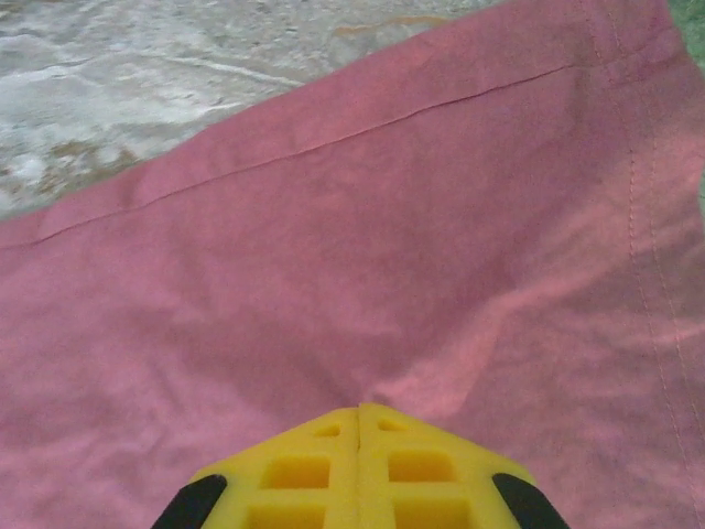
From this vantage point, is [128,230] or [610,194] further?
[128,230]

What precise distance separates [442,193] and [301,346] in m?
0.073

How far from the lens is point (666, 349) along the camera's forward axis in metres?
0.133

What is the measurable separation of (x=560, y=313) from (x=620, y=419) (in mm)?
38

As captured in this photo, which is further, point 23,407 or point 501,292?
point 23,407

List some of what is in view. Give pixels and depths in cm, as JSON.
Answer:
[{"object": "maroon cloth", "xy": [331, 243], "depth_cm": 15.4}]

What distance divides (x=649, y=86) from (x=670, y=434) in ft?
0.359

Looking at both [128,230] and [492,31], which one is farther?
[128,230]

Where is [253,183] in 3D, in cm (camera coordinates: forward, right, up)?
(16.0, -3.7, 3.0)

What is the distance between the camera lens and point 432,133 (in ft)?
0.486

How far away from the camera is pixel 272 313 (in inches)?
6.21

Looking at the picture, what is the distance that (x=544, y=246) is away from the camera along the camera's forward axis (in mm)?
140

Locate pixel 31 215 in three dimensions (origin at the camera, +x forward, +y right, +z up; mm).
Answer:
(179, -136, 21)

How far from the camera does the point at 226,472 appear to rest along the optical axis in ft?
0.214

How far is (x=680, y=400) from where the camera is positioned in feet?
0.432

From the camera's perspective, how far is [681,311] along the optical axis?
132mm

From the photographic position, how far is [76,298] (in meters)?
0.174

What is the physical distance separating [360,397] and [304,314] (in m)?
0.035
